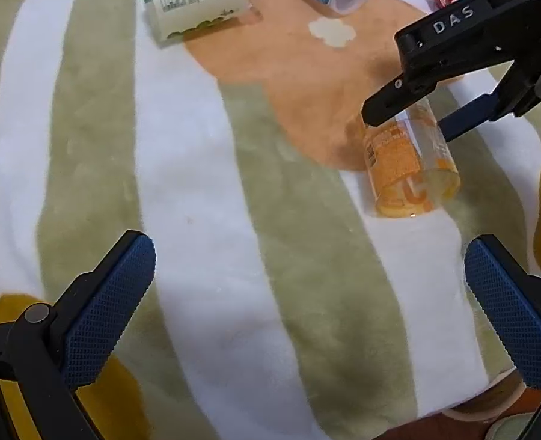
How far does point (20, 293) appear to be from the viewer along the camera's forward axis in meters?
0.177

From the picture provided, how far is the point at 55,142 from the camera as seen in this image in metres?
0.238

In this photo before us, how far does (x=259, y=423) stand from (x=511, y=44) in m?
0.246

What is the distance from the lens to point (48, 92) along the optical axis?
253mm

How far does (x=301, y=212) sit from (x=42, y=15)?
318mm

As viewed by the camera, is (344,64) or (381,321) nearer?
(381,321)

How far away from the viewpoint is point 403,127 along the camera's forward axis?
0.220m

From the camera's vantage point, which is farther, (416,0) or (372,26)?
(416,0)

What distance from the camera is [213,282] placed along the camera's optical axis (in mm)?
218

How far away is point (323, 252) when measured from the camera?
23.5 cm

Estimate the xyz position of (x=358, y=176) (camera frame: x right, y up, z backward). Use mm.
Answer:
(64, 31, -262)

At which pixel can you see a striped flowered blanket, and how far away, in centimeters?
(252, 220), 23.7 centimeters

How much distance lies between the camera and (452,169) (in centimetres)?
21.5

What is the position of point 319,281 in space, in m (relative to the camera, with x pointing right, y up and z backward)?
(0.029, -0.039, -0.227)

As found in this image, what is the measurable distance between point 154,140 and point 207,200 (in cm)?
5.9

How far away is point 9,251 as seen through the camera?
0.191 m

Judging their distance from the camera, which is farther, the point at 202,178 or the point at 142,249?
the point at 202,178

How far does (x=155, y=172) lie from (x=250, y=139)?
0.233 ft
